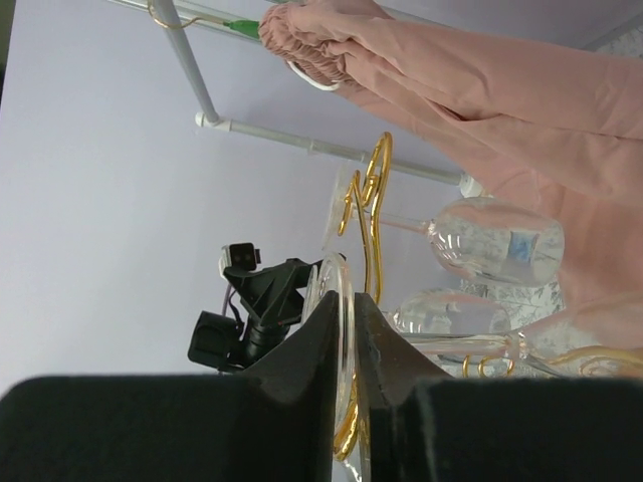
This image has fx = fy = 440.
1. Figure out whether the spot at [524, 78] or the spot at [112, 170] is nearer the camera.
Going with the spot at [524, 78].
2. distance from the spot at [41, 334] to the spot at [524, 78]?
About 0.936 m apart.
3. I need the depth offset of the spot at [4, 207] relative to the spot at [544, 368], please.
The gap is 0.539 m.
4. How far is the spot at [544, 368] from the spot at [112, 170]?
Roughly 0.816 m in a straight line.
5. Please tell me the depth of the spot at [16, 348] as seen from the camera.
Around 0.855 m.
6. Range to the spot at [41, 334]?
0.857 m or so.
7. I'd like the distance from the camera to the spot at [151, 451].
About 0.031 m.
8. Quick check: how far is the spot at [16, 348] from the spot at [4, 207]?
Looks like 0.268 m.
